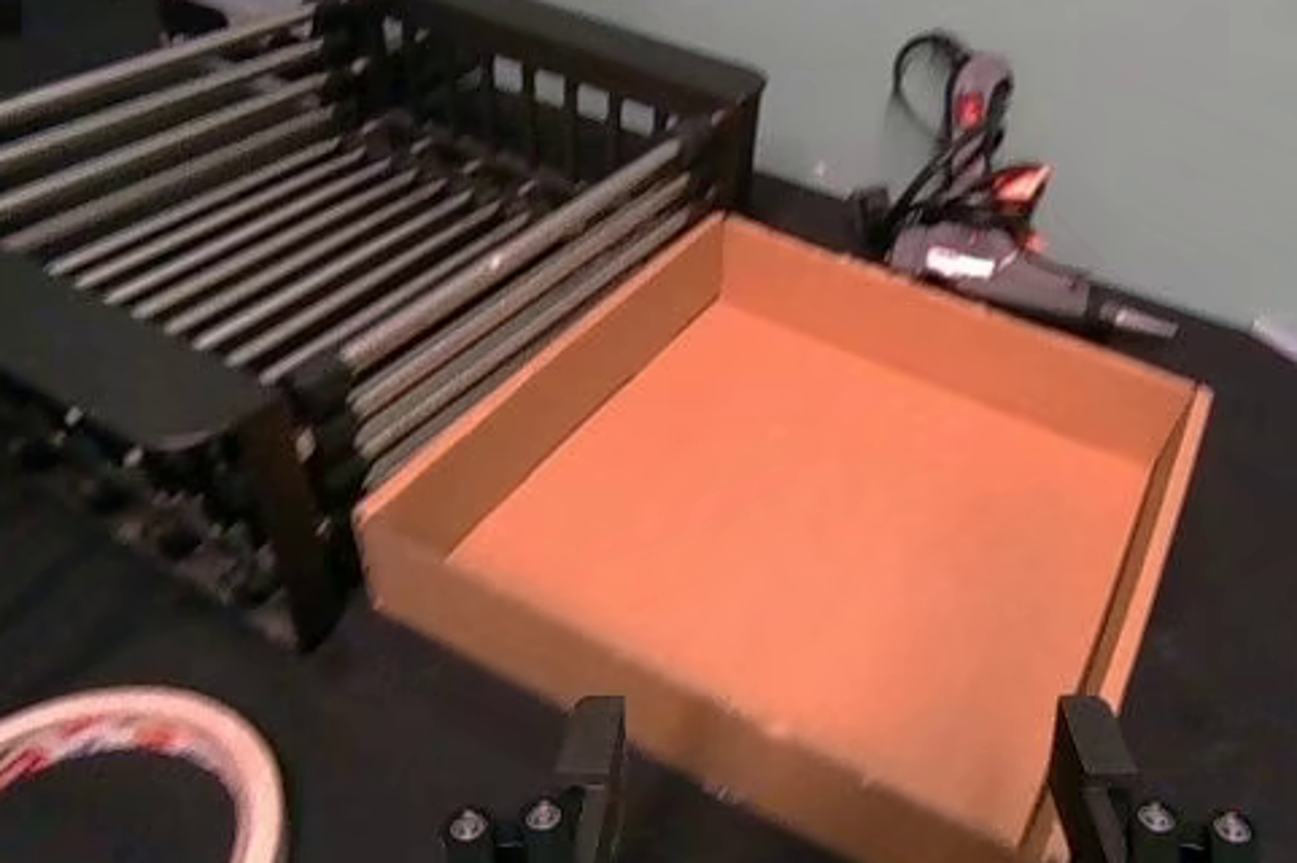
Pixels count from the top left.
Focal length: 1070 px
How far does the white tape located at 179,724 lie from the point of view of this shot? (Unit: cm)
I'd say 26.6cm.
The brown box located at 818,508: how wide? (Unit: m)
Close to 0.201m.
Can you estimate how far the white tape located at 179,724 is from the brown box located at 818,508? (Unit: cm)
Around 19.3cm, point to point.
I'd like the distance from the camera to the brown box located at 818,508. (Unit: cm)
Approximately 35.9cm.
